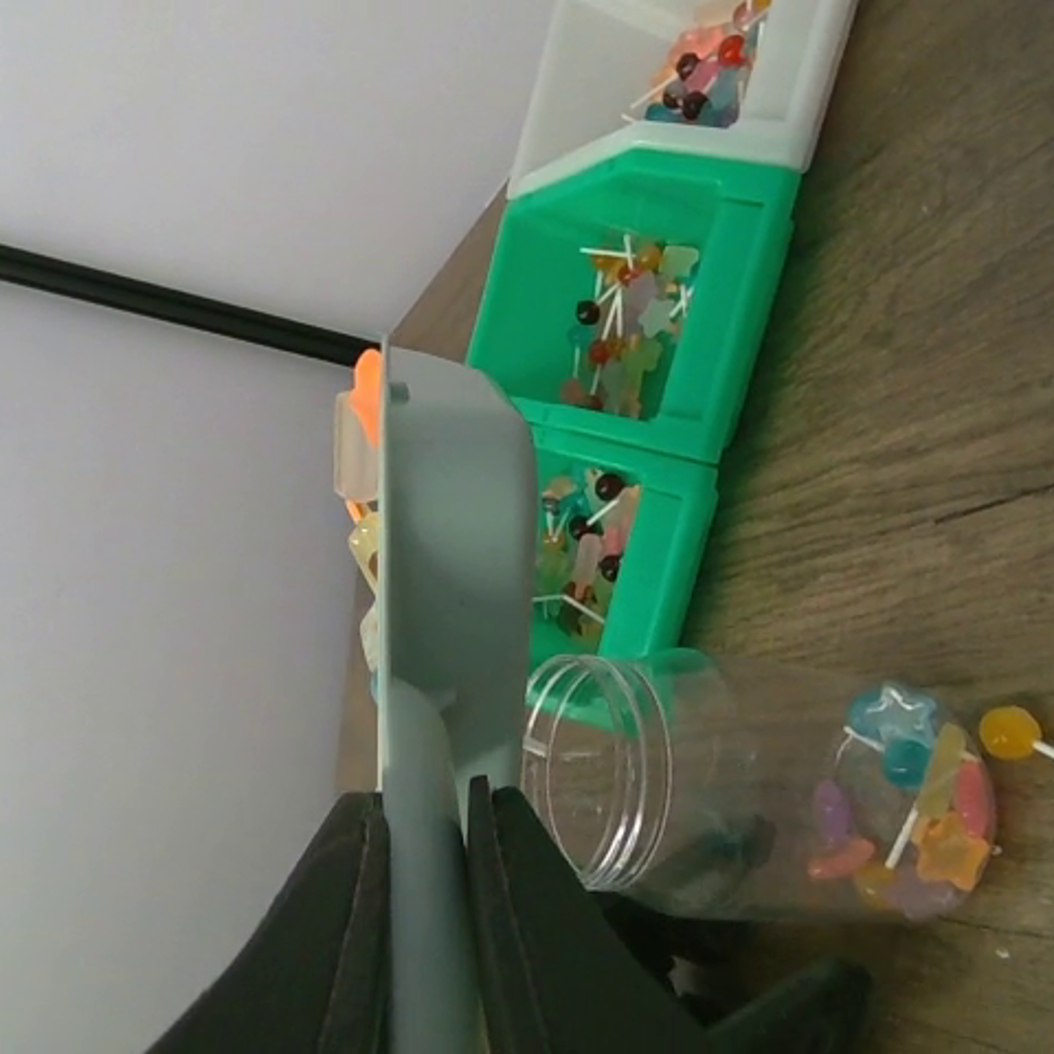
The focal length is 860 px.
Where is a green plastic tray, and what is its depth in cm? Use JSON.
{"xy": [719, 207], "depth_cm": 35.0}
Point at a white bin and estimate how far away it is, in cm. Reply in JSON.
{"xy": [607, 45], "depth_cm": 47.5}
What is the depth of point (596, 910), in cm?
6.6
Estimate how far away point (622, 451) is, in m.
0.364
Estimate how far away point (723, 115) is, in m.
0.423
